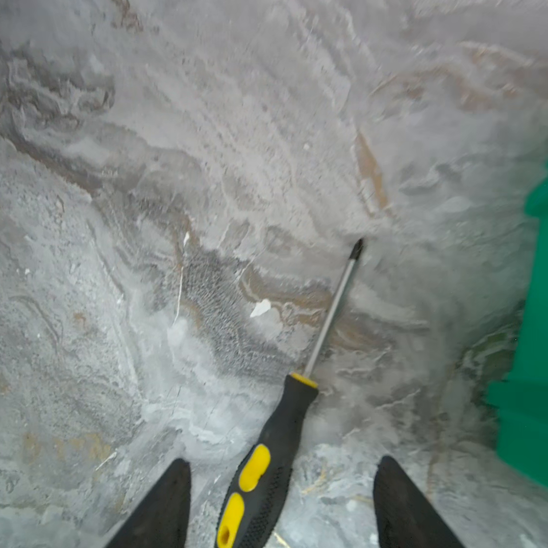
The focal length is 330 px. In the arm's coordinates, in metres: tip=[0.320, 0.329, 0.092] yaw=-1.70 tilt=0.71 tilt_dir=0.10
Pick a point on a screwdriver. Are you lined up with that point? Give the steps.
Screwdriver: pixel (256, 495)
Spot straight below the gripper: (305, 433)
Error right in the image ≈ -0.021 m
Error up in the image ≈ -0.023 m
Image right, in the arm's axes = (cos(yaw), sin(yaw)) = (cos(-1.70), sin(-1.70)) = (-0.129, -0.992)
Image up, in the arm's axes = (-sin(yaw), cos(yaw)) = (0.992, -0.129)
Move = error right × image right + error up × image up = -0.021 × (-0.129, -0.992) + (-0.023) × (0.992, -0.129) = (-0.020, 0.024) m
Goal = tip + move = (0.320, 0.329) + (-0.020, 0.024) = (0.300, 0.353) m
Length of the move = √((-0.020)² + 0.024²) = 0.031 m
Lined up (within 0.02 m)? 0.031 ≥ 0.02, so no
